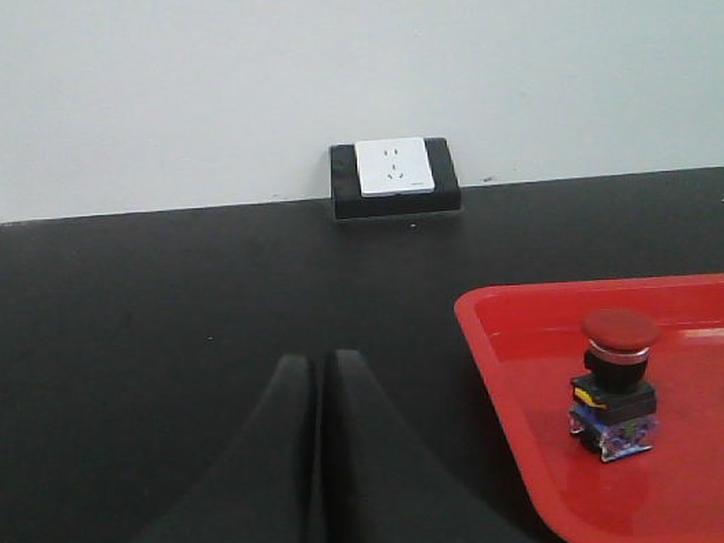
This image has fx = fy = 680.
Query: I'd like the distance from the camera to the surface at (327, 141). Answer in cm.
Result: Around 84.3 cm.
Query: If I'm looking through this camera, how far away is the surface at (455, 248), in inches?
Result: The camera is 27.3 in from the surface at (455, 248).
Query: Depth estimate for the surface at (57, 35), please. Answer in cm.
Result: Maybe 75.9 cm.
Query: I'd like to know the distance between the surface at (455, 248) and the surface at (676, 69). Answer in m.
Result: My estimate is 0.400 m.
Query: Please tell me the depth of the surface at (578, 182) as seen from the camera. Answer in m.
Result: About 0.875 m from the camera.
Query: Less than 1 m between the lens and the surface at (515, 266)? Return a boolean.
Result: true
